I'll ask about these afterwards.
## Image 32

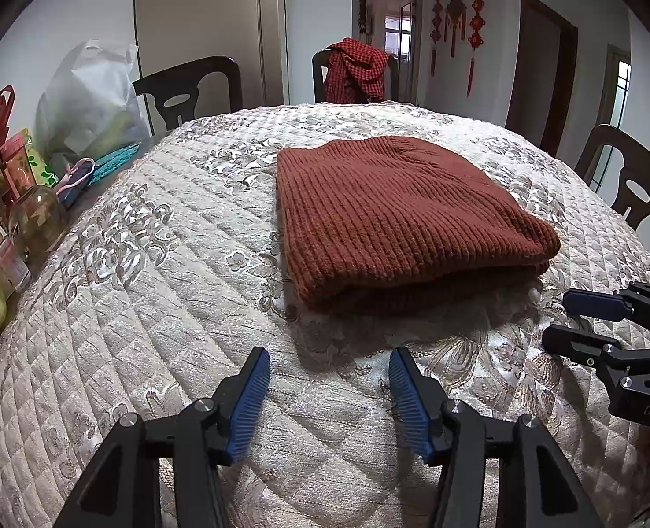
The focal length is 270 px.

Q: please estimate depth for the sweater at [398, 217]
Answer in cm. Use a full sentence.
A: The camera sees the sweater at [398, 217] at a depth of 13.4 cm.
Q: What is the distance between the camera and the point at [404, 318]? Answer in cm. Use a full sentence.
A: From the viewpoint of this photo, the point at [404, 318] is 14.1 cm away.
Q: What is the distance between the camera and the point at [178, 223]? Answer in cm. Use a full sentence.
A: Seen from the camera, the point at [178, 223] lies at a depth of 21.5 cm.
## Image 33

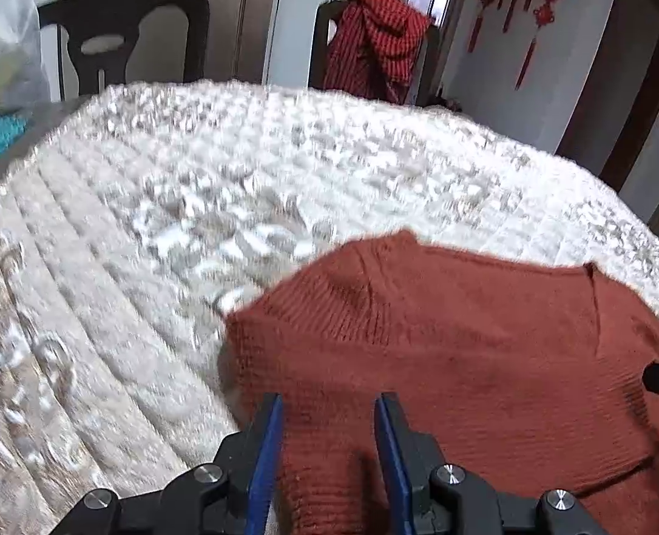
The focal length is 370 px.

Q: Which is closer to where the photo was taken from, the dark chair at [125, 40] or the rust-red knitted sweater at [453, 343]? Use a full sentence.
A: Between the dark chair at [125, 40] and the rust-red knitted sweater at [453, 343], the one closer to the camera is the rust-red knitted sweater.
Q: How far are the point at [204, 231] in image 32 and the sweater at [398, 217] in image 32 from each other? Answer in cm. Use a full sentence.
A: distance from the point at [204, 231] in image 32 to the sweater at [398, 217] in image 32 is roughly 15.0 cm
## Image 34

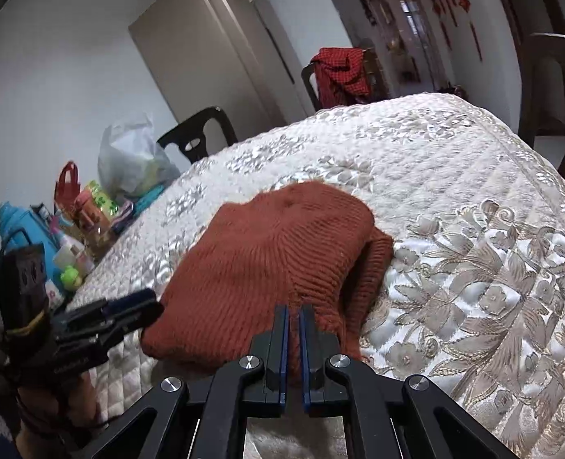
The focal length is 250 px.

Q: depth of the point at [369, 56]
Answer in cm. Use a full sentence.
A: The estimated depth of the point at [369, 56] from the camera is 99.6 cm.
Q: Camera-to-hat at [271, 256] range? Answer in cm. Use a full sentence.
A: From the viewpoint of this photo, the hat at [271, 256] is 17.5 cm away.
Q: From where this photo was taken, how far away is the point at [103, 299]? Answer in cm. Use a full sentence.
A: The point at [103, 299] has a depth from the camera of 20.6 cm.
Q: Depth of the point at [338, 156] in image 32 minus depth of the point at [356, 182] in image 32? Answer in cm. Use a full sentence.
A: The depth offset of the point at [338, 156] in image 32 relative to the point at [356, 182] in image 32 is 8.0 cm.
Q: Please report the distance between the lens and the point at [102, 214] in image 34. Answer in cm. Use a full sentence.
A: The estimated depth of the point at [102, 214] in image 34 from the camera is 79.7 cm.
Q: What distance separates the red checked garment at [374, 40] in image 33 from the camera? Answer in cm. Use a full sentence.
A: The red checked garment at [374, 40] in image 33 is at a depth of 94.2 cm.
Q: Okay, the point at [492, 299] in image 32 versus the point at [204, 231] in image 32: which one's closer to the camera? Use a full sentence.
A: Measured from the camera, the closer of the point at [492, 299] in image 32 and the point at [204, 231] in image 32 is the point at [492, 299] in image 32.
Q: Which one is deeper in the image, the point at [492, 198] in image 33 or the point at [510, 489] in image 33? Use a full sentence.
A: Of the point at [510, 489] in image 33 and the point at [492, 198] in image 33, the one sitting further away is the point at [492, 198] in image 33.
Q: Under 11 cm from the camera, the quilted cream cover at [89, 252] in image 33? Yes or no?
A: no
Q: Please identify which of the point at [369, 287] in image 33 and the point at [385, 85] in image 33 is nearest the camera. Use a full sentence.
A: The nearer to the camera, of the point at [369, 287] in image 33 and the point at [385, 85] in image 33, is the point at [369, 287] in image 33.
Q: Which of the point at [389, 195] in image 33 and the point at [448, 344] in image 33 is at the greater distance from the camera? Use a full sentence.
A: Ranking the point at [389, 195] in image 33 and the point at [448, 344] in image 33 by depth, the farther comes out as the point at [389, 195] in image 33.
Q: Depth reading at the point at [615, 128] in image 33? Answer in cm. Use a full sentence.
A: Seen from the camera, the point at [615, 128] in image 33 lies at a depth of 222.2 cm.
